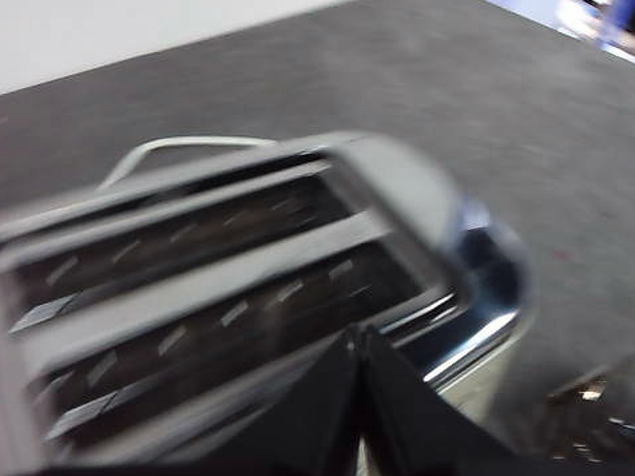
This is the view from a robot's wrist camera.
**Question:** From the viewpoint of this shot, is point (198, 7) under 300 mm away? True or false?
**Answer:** False

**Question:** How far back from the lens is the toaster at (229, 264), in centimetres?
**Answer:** 24.7 cm

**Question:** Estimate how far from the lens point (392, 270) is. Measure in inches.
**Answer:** 10.1 in

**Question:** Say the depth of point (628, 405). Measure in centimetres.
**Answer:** 41.9 cm

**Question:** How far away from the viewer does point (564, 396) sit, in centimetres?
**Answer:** 41.7 cm

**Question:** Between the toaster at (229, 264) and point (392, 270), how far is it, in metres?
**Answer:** 0.068 m

